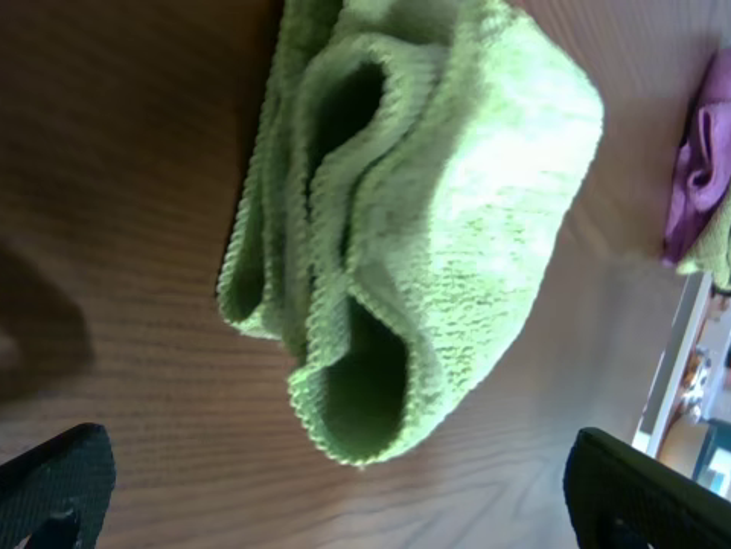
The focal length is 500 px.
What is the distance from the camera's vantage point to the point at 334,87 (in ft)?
0.295

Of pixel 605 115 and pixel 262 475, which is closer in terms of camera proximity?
pixel 262 475

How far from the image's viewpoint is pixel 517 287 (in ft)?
0.607

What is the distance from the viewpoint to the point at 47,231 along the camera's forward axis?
94 mm

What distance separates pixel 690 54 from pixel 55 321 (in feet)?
1.846

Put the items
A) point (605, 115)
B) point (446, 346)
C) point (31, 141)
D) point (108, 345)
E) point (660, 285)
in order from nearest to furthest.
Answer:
point (31, 141) → point (108, 345) → point (446, 346) → point (605, 115) → point (660, 285)

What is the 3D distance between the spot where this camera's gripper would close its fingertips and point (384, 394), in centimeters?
2.6

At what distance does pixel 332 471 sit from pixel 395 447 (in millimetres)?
101

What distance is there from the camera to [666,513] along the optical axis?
7.0 centimetres

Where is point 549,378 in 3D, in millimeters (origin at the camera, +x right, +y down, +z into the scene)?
(144, 83, 400)

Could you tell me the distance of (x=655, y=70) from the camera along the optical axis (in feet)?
1.299

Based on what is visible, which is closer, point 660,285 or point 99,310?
point 99,310

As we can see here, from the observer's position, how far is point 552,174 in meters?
0.167

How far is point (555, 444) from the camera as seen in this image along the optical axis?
0.471 meters

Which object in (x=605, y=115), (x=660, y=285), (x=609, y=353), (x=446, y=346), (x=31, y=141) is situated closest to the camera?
(x=31, y=141)

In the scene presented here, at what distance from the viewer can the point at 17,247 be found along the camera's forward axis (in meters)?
0.091

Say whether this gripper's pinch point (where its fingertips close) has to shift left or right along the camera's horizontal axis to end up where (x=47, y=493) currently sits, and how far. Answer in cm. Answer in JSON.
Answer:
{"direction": "left", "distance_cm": 4.2}

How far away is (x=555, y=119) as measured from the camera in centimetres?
14.1

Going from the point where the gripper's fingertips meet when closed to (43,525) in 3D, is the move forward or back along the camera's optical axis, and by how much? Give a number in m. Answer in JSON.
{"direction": "back", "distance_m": 0.021}

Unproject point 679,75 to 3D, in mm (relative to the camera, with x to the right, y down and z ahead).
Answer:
(284, -180, 463)

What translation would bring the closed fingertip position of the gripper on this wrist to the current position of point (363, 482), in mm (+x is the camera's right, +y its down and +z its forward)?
(6, 58, 124)

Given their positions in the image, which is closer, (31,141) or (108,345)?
(31,141)

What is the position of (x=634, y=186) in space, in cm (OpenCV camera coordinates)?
(23.1, -7.6, 44.1)
